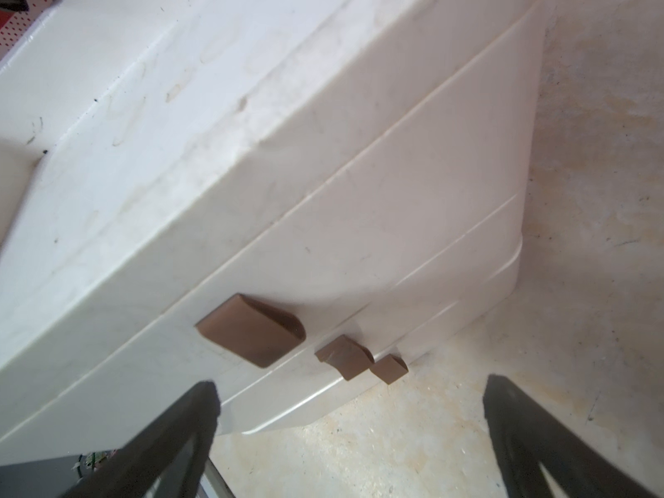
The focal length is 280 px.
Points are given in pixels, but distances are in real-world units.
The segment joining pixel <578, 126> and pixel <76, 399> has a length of 41.1 cm.
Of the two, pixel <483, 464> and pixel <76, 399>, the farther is pixel <483, 464>.
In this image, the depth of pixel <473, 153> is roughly 8.2 cm.
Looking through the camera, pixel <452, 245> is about 12.1 cm away.
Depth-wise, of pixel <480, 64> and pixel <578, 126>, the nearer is pixel <480, 64>.
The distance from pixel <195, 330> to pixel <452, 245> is 10.6 cm.
